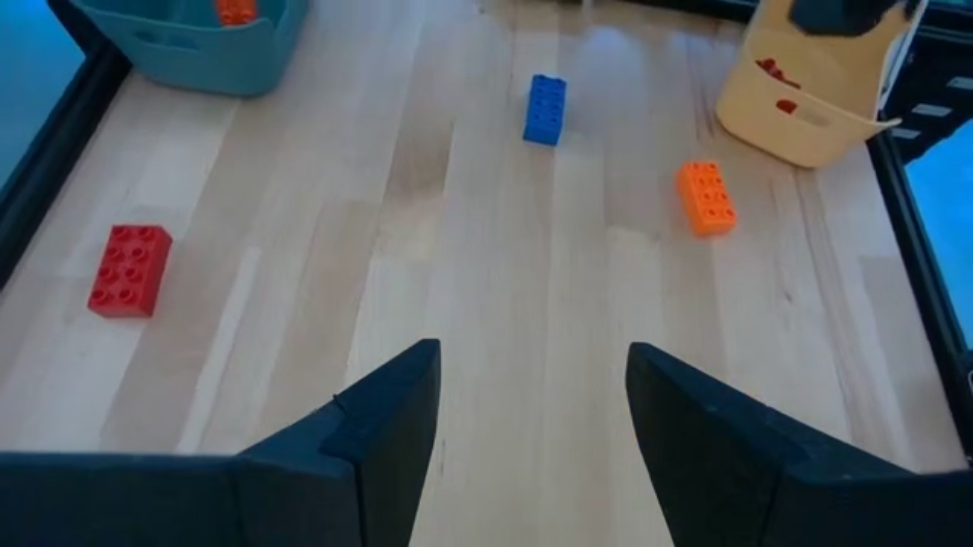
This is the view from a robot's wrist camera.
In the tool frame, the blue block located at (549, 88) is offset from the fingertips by four centimetres right, seven centimetres up and forty centimetres forward.
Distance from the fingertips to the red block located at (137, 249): thirty-five centimetres.
